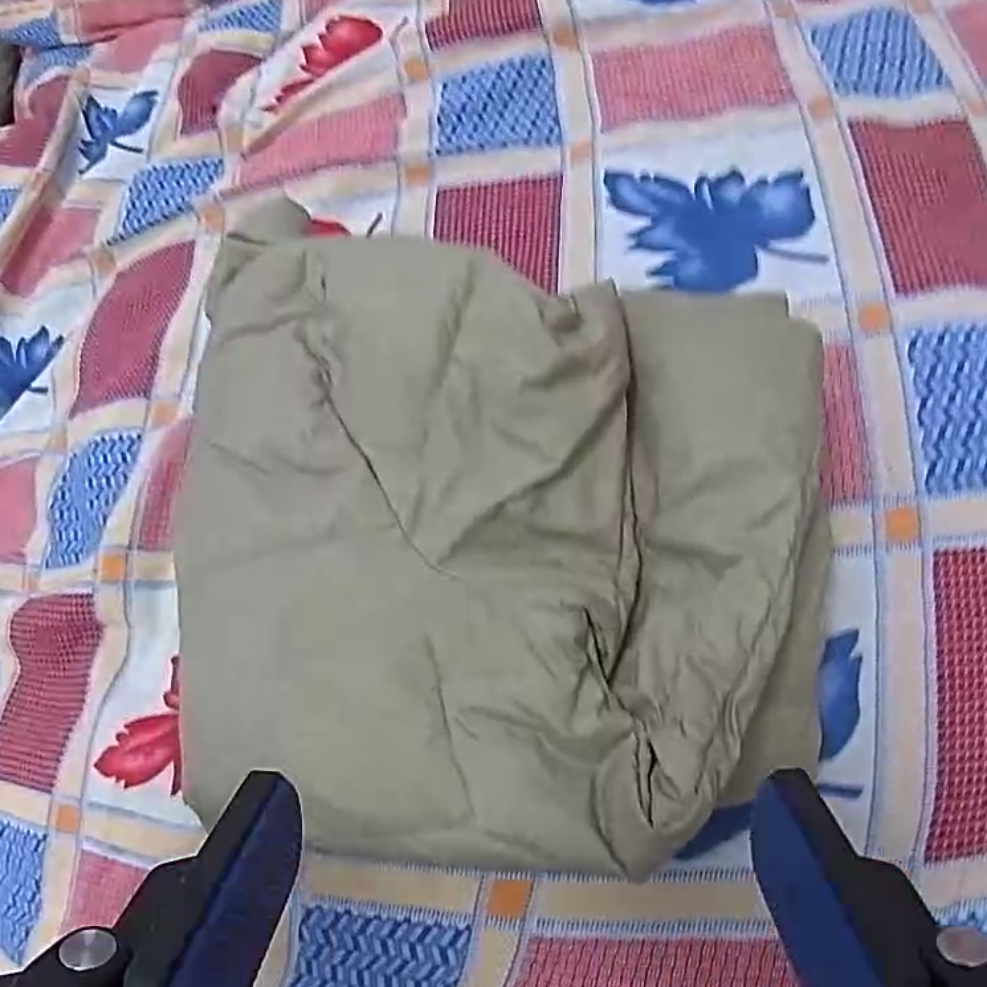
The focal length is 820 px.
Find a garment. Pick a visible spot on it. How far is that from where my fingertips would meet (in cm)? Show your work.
Where the fingertips would meet: pixel (529, 805), depth ≈ 12.9 cm
Garment: pixel (504, 550), depth ≈ 32.2 cm
Forward = object depth − fingertip depth = 32.2 − 12.9 = 19.3 cm
Right of the fingertips ≈ -0.8 cm
Down from the fingertips ≈ -4.8 cm
Straight-line distance = √(forward² + right² + down²) = √(19.3² + (-0.8)² + (-4.8)²) = 19.9 cm
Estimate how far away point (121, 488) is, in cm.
51.4
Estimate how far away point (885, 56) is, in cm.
45.9
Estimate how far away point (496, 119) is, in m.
0.543
